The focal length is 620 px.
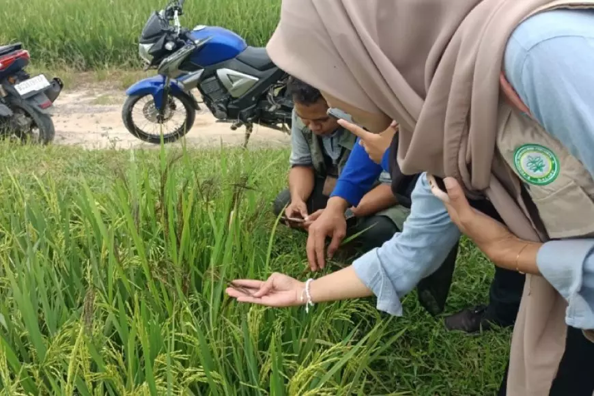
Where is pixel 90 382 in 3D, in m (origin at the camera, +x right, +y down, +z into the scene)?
(-0.42, 0.38, 1.27)

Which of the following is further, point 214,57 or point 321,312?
point 214,57

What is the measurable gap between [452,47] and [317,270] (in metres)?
1.07

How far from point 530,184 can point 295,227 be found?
130cm

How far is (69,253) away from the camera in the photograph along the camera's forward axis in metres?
1.76

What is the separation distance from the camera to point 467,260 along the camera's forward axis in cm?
238

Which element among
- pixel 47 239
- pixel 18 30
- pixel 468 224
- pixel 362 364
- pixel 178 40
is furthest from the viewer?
pixel 18 30

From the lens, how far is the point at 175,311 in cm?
148

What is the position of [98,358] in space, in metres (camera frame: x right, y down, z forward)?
(-0.40, 0.33, 1.25)

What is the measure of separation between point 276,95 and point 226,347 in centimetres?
314

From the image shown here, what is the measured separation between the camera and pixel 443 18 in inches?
40.6

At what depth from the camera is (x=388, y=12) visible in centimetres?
108

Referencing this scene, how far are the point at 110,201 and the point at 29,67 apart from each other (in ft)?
17.0

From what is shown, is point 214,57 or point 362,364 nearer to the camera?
point 362,364

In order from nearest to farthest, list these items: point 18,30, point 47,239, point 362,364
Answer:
point 362,364 < point 47,239 < point 18,30

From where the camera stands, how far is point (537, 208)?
1095mm

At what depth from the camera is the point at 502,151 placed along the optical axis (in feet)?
3.39

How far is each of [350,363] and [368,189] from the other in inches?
32.8

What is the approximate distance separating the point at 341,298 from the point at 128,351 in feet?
1.70

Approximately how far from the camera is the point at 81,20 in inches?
264

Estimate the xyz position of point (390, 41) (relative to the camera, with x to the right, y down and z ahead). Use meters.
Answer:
(0.17, -0.28, 1.10)

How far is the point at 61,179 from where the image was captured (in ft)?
9.07

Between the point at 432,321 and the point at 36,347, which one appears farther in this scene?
the point at 432,321
